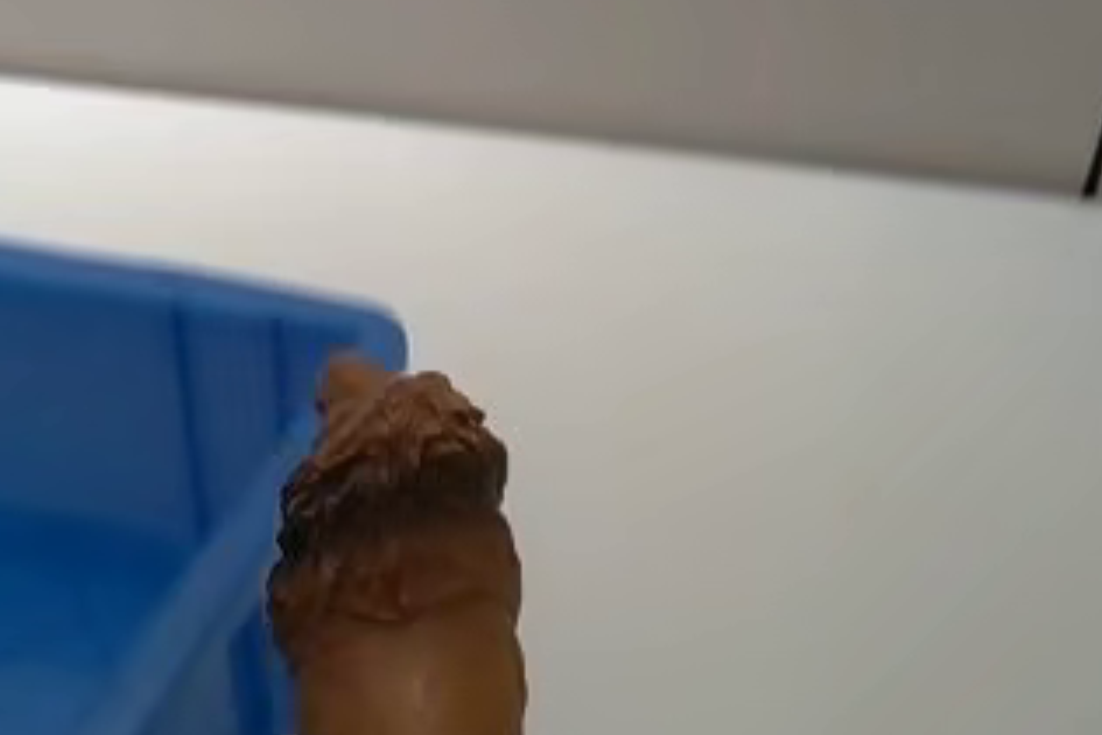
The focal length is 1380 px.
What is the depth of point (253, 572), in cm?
23.0
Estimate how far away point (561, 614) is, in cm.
32.4
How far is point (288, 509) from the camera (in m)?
0.181
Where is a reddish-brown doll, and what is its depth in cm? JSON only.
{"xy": [400, 617], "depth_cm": 17.5}
